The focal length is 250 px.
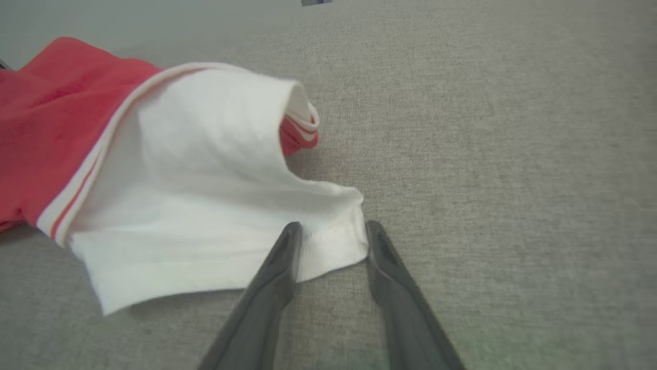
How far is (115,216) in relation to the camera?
0.11 m

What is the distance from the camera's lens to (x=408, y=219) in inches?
3.77

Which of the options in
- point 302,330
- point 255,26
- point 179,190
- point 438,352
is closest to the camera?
point 438,352

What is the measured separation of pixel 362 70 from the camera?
0.503ft

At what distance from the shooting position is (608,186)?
0.289 feet

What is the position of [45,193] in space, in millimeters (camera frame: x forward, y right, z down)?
(108, -127, -6)

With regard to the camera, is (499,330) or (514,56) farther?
(514,56)

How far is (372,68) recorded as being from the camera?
0.504 ft

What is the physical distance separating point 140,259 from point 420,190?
0.12 m

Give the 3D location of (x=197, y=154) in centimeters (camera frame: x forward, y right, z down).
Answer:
(8.7, -4.5, -1.8)

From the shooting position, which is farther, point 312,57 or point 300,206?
point 312,57

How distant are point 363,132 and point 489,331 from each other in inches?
3.71

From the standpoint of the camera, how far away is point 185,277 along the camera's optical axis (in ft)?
0.32

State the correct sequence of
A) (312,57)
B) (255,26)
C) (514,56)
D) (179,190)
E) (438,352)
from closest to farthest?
(438,352), (179,190), (514,56), (312,57), (255,26)

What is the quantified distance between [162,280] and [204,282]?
1.6cm

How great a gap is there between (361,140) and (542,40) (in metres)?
0.13

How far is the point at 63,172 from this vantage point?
10.8 centimetres

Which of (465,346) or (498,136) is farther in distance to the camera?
(498,136)

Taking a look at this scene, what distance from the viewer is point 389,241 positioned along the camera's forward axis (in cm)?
8.8

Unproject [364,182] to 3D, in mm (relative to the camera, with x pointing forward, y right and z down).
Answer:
(108, 15, -10)

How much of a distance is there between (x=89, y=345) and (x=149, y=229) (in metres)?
0.05

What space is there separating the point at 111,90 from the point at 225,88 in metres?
0.09

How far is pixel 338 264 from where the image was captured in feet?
0.32
